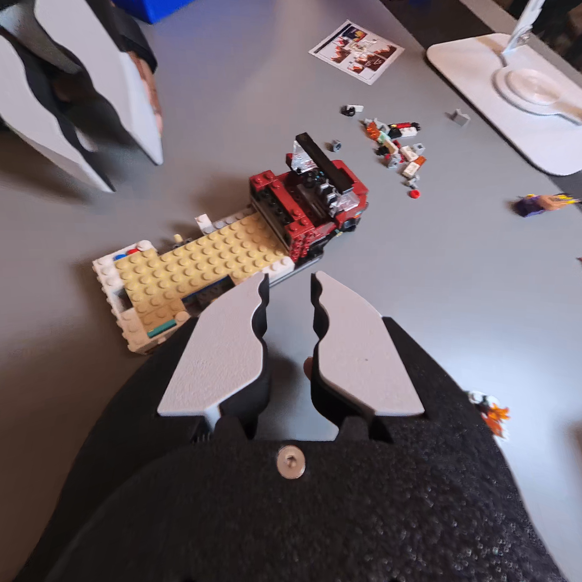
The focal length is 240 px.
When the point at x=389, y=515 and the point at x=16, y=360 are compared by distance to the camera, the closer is the point at x=389, y=515.
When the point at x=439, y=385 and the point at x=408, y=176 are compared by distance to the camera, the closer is the point at x=439, y=385.
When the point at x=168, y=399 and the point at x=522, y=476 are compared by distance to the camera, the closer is the point at x=168, y=399.
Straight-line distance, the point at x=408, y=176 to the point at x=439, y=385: 22 cm.
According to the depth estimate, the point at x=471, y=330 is 18 cm from the camera.
